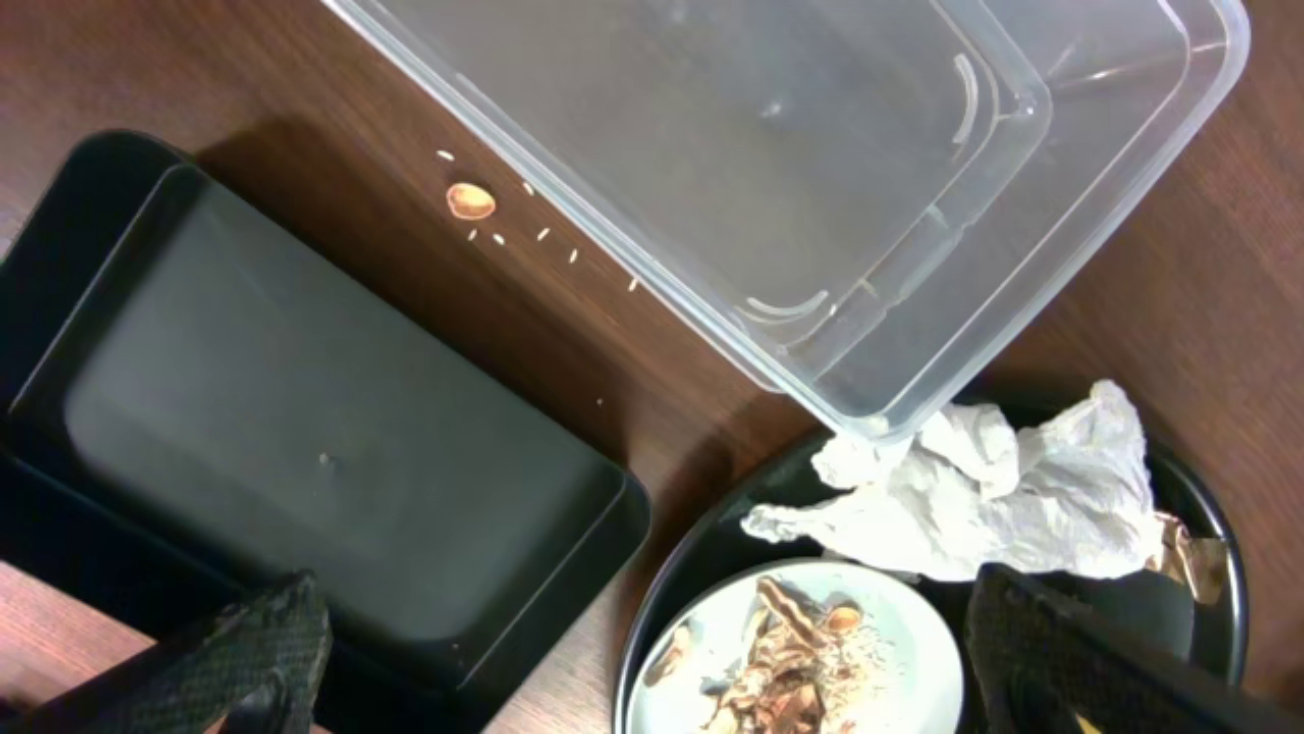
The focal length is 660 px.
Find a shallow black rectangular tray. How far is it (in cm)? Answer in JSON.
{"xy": [251, 435], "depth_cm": 31.2}
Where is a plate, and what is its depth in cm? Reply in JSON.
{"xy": [917, 700], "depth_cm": 36.8}
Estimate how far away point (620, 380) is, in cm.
32.5
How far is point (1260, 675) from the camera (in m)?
0.411
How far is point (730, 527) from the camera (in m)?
0.337
